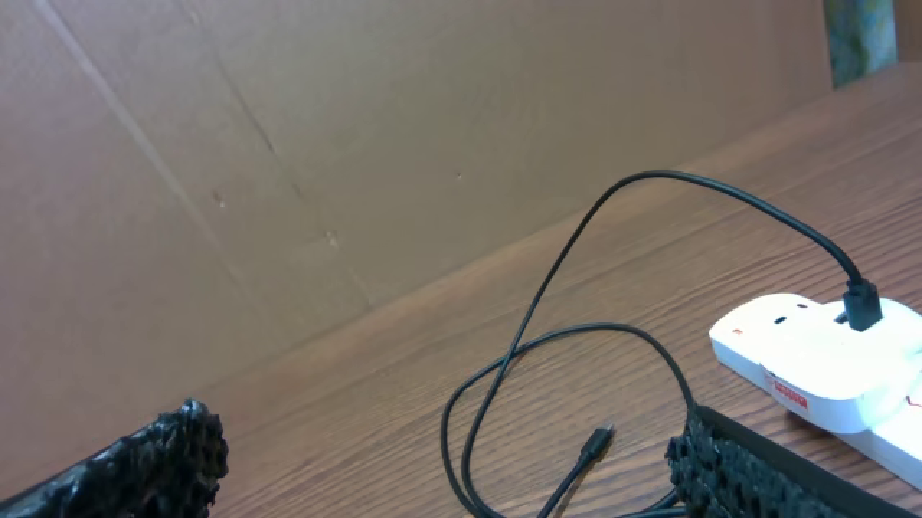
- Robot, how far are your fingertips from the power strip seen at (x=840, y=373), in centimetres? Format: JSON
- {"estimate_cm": 22.2}
